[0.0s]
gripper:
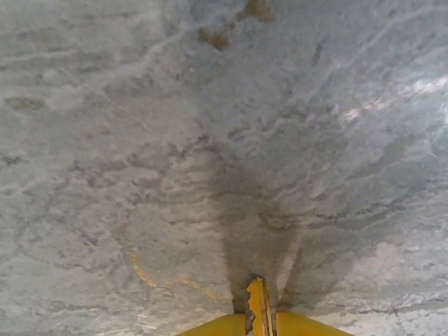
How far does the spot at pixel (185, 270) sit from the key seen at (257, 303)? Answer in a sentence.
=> The spot at pixel (185, 270) lies at a distance from the key seen at (257, 303) of about 0.018 m.
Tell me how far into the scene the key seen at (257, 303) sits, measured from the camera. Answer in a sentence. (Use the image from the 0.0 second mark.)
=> The key seen at (257, 303) has a depth from the camera of 0.083 m.
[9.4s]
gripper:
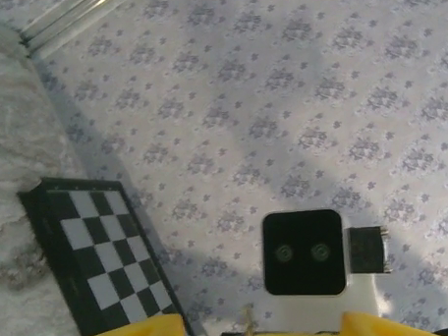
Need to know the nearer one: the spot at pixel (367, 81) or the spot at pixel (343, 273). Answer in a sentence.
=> The spot at pixel (367, 81) and the spot at pixel (343, 273) differ in depth, and the closer of them is the spot at pixel (343, 273).
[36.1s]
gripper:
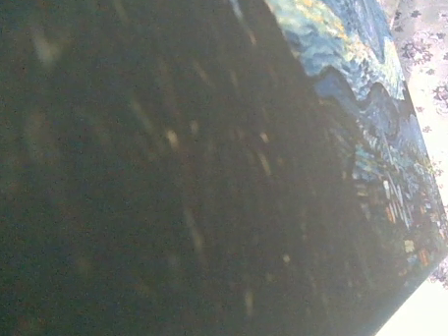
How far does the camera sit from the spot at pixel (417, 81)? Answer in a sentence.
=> Along the camera's viewing axis, the spot at pixel (417, 81) is 0.606 m out.
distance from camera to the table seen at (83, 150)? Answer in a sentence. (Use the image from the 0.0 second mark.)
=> The table seen at (83, 150) is at a depth of 0.067 m.
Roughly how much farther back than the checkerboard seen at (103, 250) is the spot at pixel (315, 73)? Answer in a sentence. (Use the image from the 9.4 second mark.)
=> The spot at pixel (315, 73) is farther from the camera than the checkerboard seen at (103, 250) by 0.127 m.
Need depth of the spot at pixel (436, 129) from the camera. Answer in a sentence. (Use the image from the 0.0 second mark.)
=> Along the camera's viewing axis, the spot at pixel (436, 129) is 0.066 m out.
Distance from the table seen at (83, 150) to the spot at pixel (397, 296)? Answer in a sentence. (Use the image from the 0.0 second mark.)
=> distance from the spot at pixel (397, 296) to the table seen at (83, 150) is roughly 0.075 m
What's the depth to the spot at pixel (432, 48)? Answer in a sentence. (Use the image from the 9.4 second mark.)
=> From the lens, the spot at pixel (432, 48) is about 0.598 m away.
